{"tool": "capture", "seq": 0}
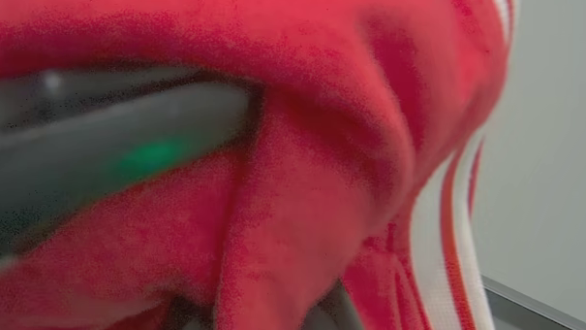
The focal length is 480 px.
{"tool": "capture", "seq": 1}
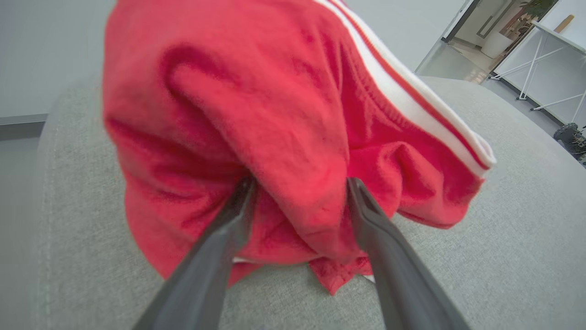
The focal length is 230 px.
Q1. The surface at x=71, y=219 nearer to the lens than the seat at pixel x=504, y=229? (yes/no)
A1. yes

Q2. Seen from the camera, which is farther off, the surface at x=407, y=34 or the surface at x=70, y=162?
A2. surface at x=407, y=34

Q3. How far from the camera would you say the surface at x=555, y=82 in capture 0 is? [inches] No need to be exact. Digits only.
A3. 21

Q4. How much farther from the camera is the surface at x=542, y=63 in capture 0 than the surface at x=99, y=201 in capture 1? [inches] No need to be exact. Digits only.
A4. 16

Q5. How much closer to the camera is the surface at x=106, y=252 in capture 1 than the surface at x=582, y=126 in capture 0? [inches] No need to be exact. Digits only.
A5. 16

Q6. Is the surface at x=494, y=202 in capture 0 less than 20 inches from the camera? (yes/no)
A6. no

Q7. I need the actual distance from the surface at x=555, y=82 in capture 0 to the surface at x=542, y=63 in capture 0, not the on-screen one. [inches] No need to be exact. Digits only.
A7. 1

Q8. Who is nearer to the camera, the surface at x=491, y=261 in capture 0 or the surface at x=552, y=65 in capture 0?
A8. surface at x=552, y=65 in capture 0

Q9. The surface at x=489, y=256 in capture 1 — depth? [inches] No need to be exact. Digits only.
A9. 8

